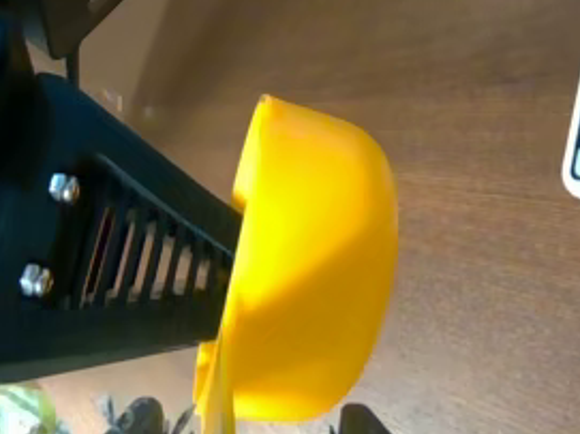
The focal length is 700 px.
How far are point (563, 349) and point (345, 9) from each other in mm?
334

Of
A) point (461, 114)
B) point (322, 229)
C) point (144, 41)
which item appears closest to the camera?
point (322, 229)

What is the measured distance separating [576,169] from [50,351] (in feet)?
0.811

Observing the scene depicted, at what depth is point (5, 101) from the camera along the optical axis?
0.137m

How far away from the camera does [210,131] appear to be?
0.686 meters

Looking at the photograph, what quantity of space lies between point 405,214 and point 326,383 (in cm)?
29.5

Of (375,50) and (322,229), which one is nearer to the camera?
(322,229)

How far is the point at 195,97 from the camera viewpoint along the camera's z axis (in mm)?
749

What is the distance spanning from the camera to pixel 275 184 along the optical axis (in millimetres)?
118

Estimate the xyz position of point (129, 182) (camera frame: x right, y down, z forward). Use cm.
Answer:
(-3.6, -0.8, 15.4)

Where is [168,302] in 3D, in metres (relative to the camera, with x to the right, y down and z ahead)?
(-0.027, 0.019, 0.153)

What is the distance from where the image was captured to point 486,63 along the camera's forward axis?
1.304 feet

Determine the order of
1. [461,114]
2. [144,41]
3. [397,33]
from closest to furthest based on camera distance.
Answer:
[461,114]
[397,33]
[144,41]

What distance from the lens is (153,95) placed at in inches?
34.69

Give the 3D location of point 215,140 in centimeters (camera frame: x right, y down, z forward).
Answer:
(-7.4, -7.6, 67.5)

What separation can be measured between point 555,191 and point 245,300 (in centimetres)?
25.5

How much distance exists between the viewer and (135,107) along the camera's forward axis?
917mm

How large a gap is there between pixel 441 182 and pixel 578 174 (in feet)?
0.324

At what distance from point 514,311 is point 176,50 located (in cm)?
63.2

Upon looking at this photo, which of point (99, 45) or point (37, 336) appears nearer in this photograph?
point (37, 336)

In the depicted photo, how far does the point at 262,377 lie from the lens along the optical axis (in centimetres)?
12.2

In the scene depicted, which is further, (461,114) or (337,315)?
(461,114)

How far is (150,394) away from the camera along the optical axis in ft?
2.006
